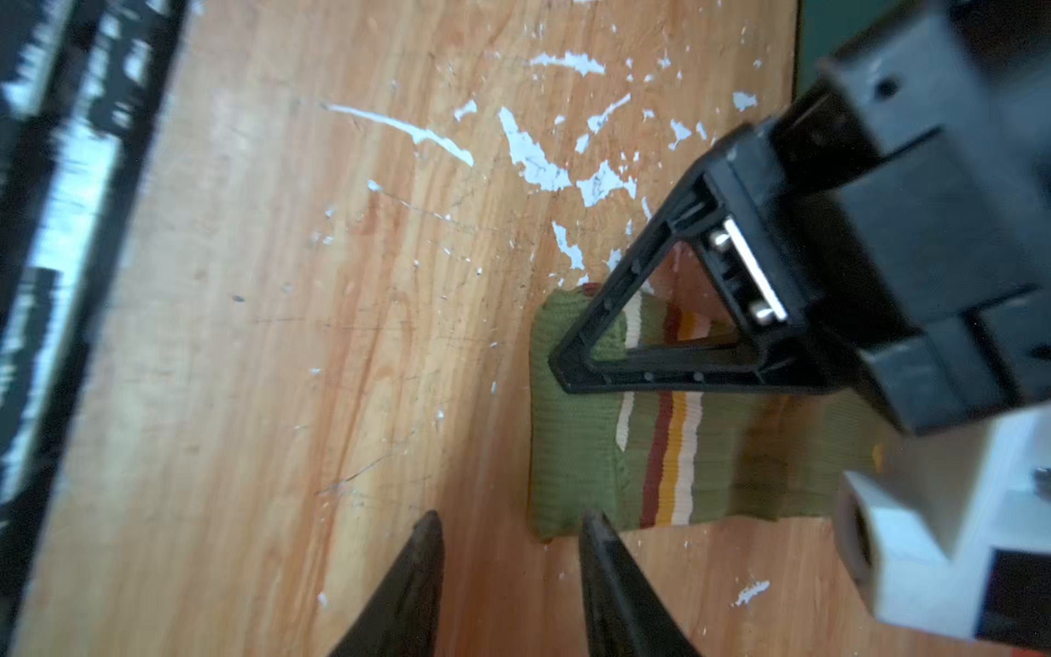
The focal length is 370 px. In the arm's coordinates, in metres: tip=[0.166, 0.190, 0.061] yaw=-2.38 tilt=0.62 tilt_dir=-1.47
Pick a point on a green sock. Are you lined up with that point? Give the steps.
Green sock: at (671, 449)
Where the gripper would land, going straight down: (457, 464)
Offset right in the picture ≈ 0.101 m
Offset up in the picture ≈ -0.006 m, after correcting for the viewing angle (in raw pixels, the point is above the landing spot)
Picture right, in the arm's axes = (cos(yaw), sin(yaw)) = (cos(-2.38), sin(-2.38)) = (-0.724, -0.690)
Picture up, in the arm's axes = (-sin(yaw), cos(yaw)) = (0.690, -0.724)
Move = offset right × picture right + offset up × picture up = 0.101 × (-0.724, -0.690) + (-0.006) × (0.690, -0.724) = (-0.077, -0.065) m
New position = tip + move = (0.166, 0.190) + (-0.077, -0.065) = (0.089, 0.125) m
Length of the move = √((-0.077)² + (-0.065)²) = 0.101 m
Lined up (within 0.02 m)? 0.101 ≥ 0.02, so no
